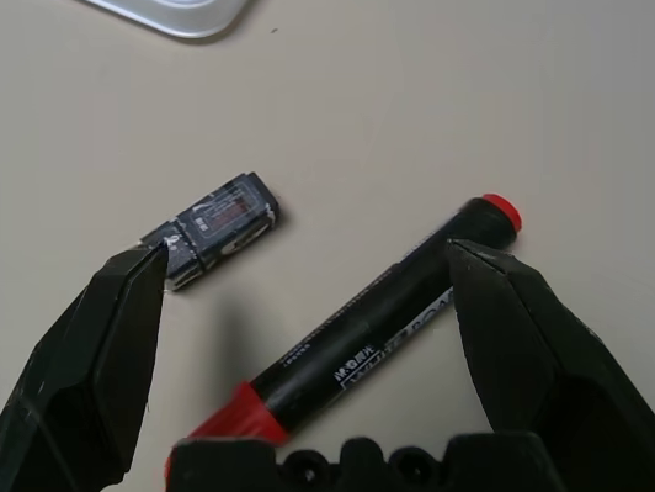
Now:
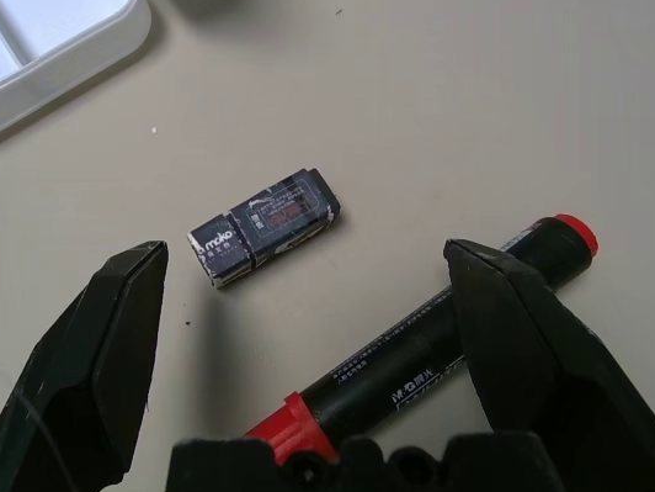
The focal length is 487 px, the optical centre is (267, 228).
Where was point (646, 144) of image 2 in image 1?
[561, 124]
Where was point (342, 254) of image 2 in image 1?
[285, 249]
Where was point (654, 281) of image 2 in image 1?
[577, 248]
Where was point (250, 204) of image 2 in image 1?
[194, 208]
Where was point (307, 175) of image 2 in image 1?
[246, 179]
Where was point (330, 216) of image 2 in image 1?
[270, 214]
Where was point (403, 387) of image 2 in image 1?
[345, 365]
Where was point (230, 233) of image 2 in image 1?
[177, 237]
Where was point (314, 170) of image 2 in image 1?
[253, 174]
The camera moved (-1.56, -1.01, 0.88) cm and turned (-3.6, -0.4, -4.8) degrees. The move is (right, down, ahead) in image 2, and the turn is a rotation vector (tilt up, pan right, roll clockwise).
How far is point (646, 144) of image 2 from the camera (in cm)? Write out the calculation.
Match in image 1: (561, 124)
Lens distortion: too large to triangulate
Depth ~ 14.7 cm
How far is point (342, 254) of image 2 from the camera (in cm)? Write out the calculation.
Match in image 1: (285, 249)
Lens distortion: small
With the camera's turn undone = (285, 249) rotated by (3.6, 0.4, 4.8) degrees = (288, 220)
Parallax in x = 288 - 342 = -54 px
Pixels from centre = 288 - 267 = 21 px
Depth = (focal length * move right - pixels from centre * move ahead) / parallax = (487 * (-1.56) - 21 * 0.88) / (-54) = (-759.72 - 18.48) / (-54) = -778.2 / (-54) = 14.4 cm
